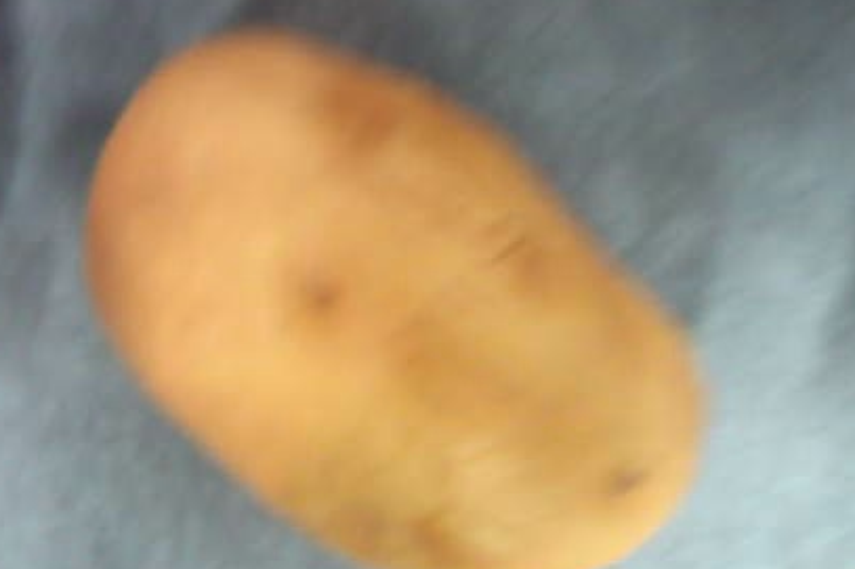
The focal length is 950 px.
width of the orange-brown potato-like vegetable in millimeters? 61
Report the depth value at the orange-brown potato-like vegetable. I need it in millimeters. 122
